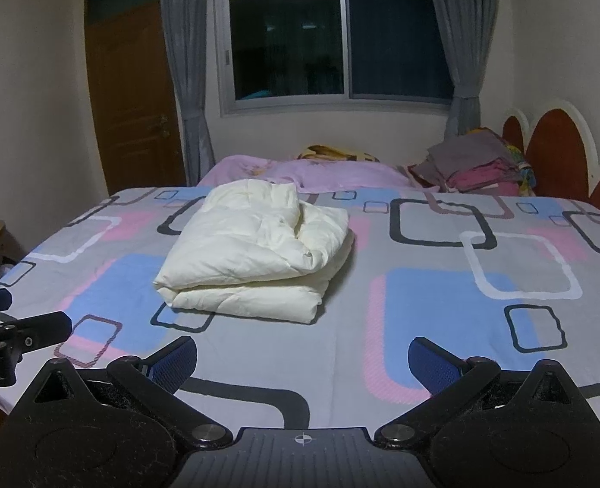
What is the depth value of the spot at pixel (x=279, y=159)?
2.24m
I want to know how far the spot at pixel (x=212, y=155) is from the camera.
2.23m
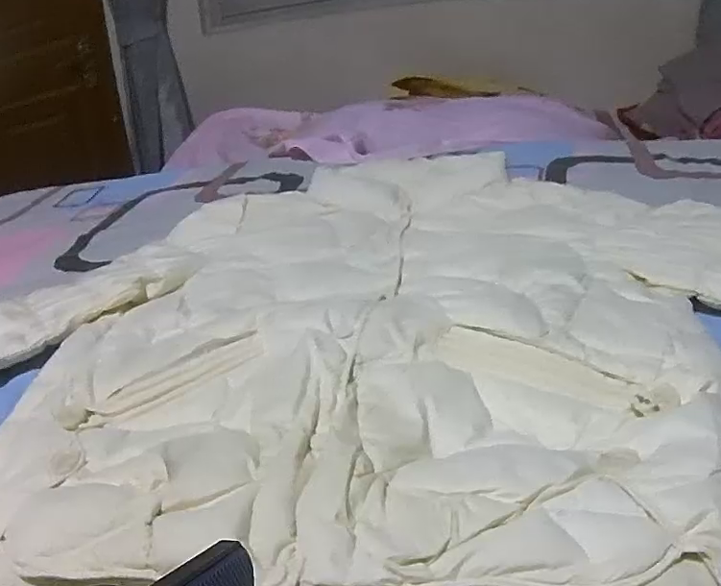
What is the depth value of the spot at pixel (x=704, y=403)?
0.39m
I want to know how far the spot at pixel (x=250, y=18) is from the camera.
2.22m
